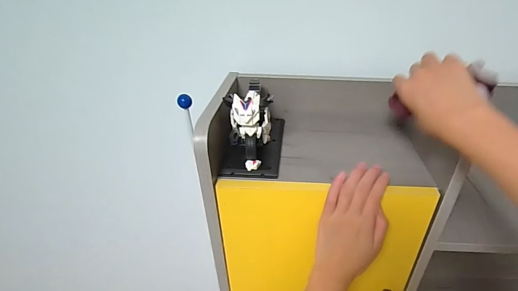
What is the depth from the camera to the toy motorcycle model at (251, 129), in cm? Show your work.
Opposite edges: (256, 79), (251, 178)
Real span across the line of sight ≈ 14.6 cm
Span in the image = √((256 − 251)² + (178 − 79)²) = 99 px
Focal length ≈ 310 px
Depth = focal length × real span / span in the image = 310 × 14.6 / 99 = 45.7 cm
